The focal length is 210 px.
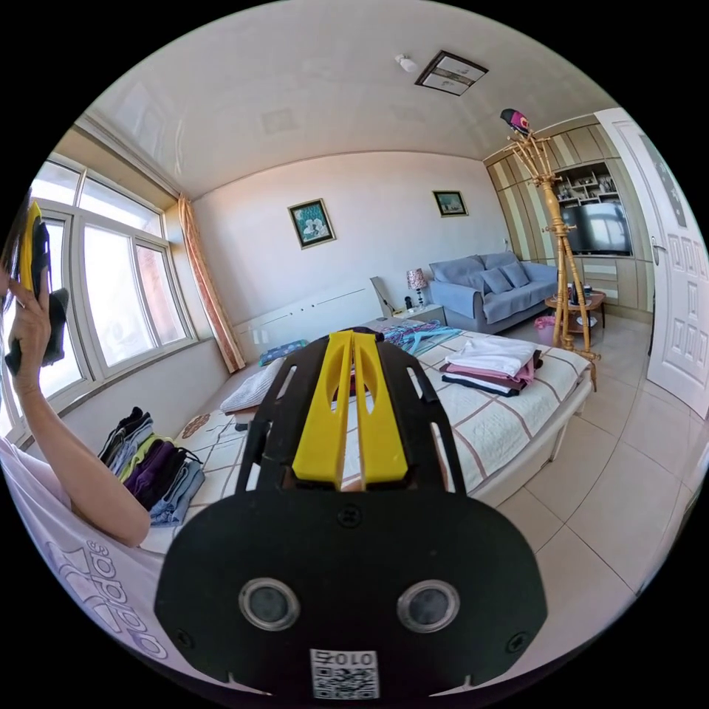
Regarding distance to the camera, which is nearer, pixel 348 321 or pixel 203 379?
pixel 203 379

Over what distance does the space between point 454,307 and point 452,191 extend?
5.626ft

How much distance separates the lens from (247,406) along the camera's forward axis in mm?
721

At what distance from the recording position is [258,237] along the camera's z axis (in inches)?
69.87

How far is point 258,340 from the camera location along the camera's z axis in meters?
2.022

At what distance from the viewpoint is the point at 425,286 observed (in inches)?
84.18

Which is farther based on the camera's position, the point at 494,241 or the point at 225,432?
the point at 494,241

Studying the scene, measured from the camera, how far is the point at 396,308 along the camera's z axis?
2.244 meters

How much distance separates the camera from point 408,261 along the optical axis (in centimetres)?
213.2

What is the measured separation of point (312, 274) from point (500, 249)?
2.670m

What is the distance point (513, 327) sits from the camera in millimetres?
1809

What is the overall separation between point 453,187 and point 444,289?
1615 mm

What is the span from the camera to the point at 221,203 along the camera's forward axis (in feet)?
5.161

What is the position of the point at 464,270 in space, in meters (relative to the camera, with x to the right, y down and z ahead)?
(1.266, -1.076, 2.072)

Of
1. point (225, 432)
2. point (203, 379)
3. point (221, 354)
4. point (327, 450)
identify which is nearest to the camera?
point (327, 450)

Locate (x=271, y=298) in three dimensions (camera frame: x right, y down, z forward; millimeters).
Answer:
(-854, -664, 1963)

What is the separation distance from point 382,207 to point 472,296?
4.545 ft

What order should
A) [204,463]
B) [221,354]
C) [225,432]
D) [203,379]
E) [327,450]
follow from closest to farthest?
[327,450], [204,463], [225,432], [203,379], [221,354]

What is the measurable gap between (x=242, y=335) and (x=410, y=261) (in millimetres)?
1995

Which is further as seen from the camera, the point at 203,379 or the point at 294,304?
the point at 294,304

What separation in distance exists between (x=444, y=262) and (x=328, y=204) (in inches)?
55.81

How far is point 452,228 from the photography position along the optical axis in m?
2.118

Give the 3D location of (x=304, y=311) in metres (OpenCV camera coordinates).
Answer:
(-0.515, -0.536, 2.042)
